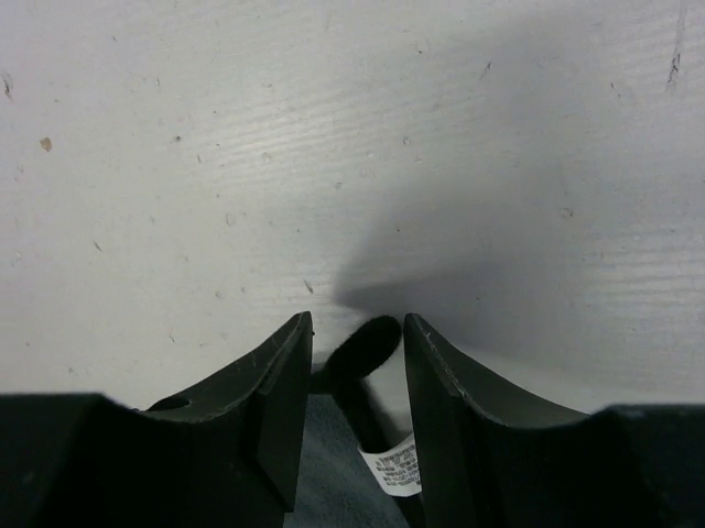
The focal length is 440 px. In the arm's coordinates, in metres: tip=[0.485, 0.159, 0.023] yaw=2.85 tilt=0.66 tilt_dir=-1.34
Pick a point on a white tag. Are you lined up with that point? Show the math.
White tag: at (394, 468)
Where the gripper would land if it went straight down: (366, 313)
Error right in the image: about 0.013 m
Error up in the image: about -0.063 m
Image right, in the arm's axes = (cos(yaw), sin(yaw)) = (cos(2.85), sin(2.85)) = (-0.958, 0.287)
Image up, in the arm's axes = (-sin(yaw), cos(yaw)) = (-0.287, -0.958)
Move = error right * image right + error up * image up = 0.013 * (-0.958, 0.287) + (-0.063) * (-0.287, -0.958) = (0.006, 0.064) m
Goal = tip + move = (0.485, 0.159) + (0.006, 0.064) = (0.491, 0.223) m
Distance to move = sqrt(0.006^2 + 0.064^2) = 0.064 m
Lined up (within 0.02 m)? 0.064 >= 0.02, so no
